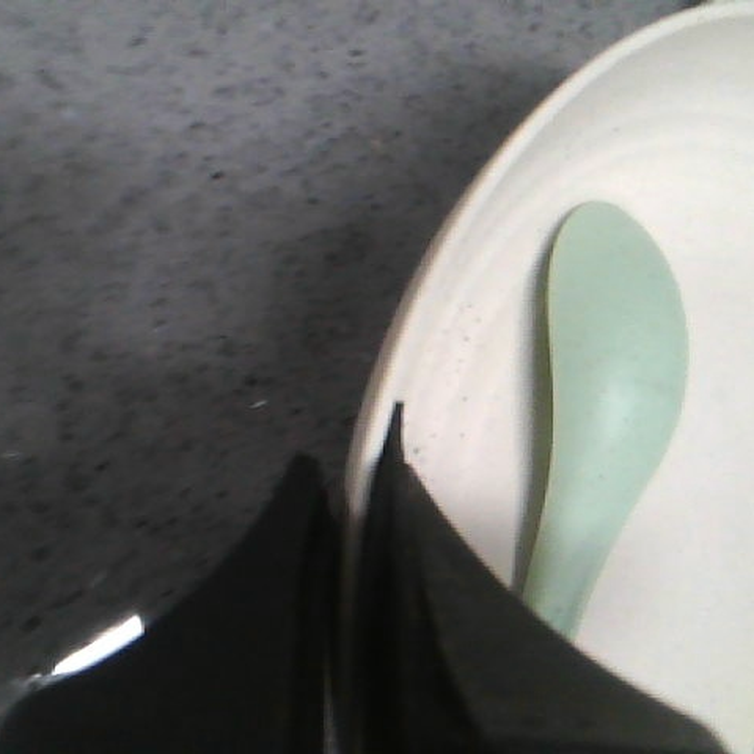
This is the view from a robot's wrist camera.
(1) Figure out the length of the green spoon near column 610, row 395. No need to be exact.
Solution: Best guess, 9 centimeters.
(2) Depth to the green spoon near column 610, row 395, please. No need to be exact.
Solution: Close to 17 centimeters.
